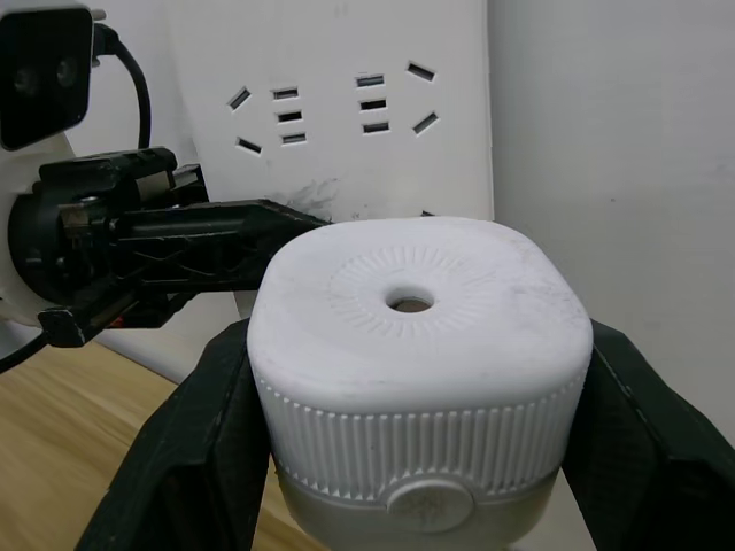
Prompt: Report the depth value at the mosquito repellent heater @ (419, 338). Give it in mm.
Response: 68mm

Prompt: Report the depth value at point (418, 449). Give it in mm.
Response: 63mm

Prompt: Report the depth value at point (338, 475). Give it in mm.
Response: 67mm

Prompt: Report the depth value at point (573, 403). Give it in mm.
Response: 69mm

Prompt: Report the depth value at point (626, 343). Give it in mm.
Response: 76mm

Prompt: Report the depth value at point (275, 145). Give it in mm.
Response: 138mm

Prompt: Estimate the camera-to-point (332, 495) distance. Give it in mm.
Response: 69mm

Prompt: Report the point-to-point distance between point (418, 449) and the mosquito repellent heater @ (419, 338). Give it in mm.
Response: 16mm

